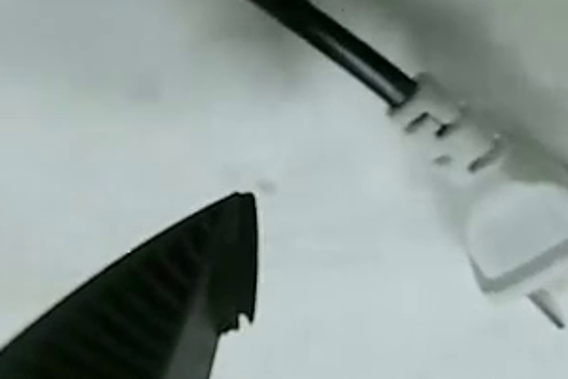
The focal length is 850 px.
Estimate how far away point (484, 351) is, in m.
0.165
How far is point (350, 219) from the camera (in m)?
0.152
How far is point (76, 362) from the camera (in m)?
0.095
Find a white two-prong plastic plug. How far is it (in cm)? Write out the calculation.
Pixel: (534, 223)
Opposite edges: (455, 220), (564, 163)
Apparent size = √((564 − 455)² + (220 − 163)²) = 123 px
True size ≈ 2.1 cm
Distance from the camera = focal length × true size ÷ apparent size = 850 × 2.1 ÷ 123 = 14.5 cm
